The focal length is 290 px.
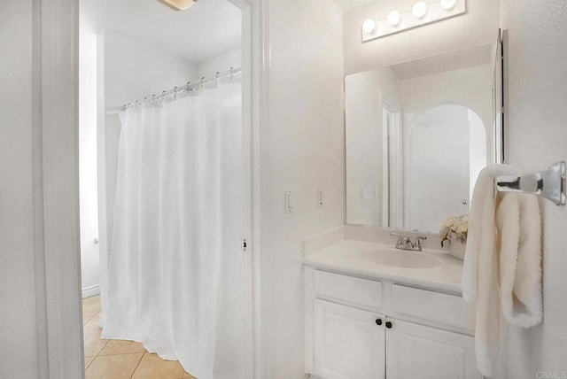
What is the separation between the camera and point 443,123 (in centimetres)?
181

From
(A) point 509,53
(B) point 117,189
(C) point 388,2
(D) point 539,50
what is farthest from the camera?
(B) point 117,189

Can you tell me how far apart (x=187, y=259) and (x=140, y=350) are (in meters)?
0.88

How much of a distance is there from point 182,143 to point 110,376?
1.64 metres

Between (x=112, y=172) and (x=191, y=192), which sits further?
(x=112, y=172)

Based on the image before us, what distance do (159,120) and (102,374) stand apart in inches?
71.6

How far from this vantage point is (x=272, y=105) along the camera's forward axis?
4.73 ft

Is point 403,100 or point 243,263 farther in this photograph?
point 403,100

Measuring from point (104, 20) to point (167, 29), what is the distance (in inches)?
18.5

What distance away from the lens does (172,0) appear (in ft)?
3.37

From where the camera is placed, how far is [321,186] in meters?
1.87

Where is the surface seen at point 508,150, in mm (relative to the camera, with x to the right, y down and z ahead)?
(931, -159, 1188)

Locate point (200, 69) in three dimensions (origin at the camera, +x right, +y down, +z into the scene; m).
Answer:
(-0.92, -1.33, 3.19)

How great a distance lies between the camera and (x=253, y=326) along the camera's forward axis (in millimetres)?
1409

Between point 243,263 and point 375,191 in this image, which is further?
point 375,191

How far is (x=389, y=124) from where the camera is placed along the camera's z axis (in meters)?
1.98

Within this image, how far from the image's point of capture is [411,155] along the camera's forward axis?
1.91m

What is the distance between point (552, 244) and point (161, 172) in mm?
2184

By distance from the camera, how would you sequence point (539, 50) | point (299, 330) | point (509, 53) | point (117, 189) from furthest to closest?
point (117, 189), point (299, 330), point (509, 53), point (539, 50)

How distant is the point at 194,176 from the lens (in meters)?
2.01

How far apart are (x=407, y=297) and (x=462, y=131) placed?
3.51 feet

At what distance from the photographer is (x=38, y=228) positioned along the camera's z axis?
0.71 m

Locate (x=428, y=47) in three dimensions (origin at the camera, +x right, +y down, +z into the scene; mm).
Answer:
(938, -921, 1862)
